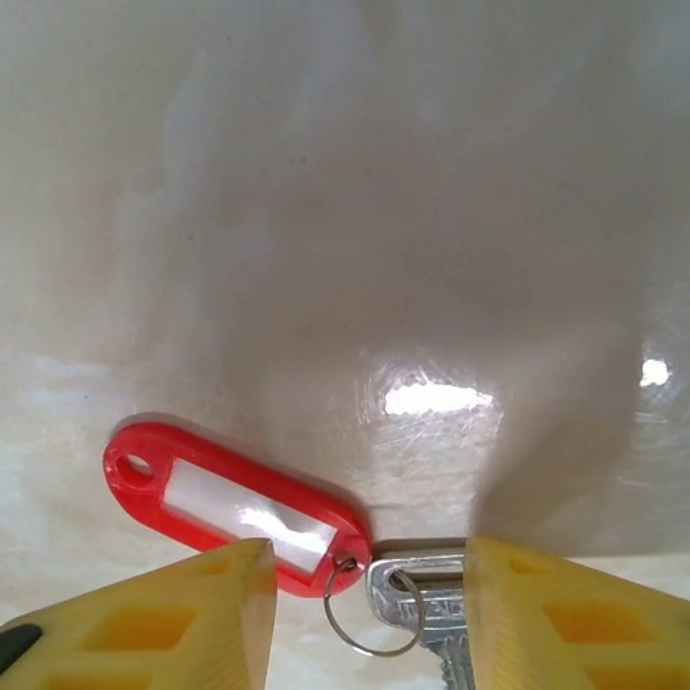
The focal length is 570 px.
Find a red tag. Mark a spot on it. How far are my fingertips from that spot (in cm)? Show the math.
Where the fingertips would meet: at (370, 564), depth ≈ 9.3 cm
Red tag: at (191, 489), depth ≈ 9.8 cm
Forward = object depth - fingertip depth = 9.8 - 9.3 = 0.5 cm
Right of the fingertips ≈ -3.1 cm
Down from the fingertips ≈ -1.1 cm
Distance = √(forward² + right² + down²) = √(0.5² + (-3.1)² + (-1.1)²) = 3.3 cm
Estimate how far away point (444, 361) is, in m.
0.08
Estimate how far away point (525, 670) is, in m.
0.06
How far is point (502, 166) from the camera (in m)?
0.06
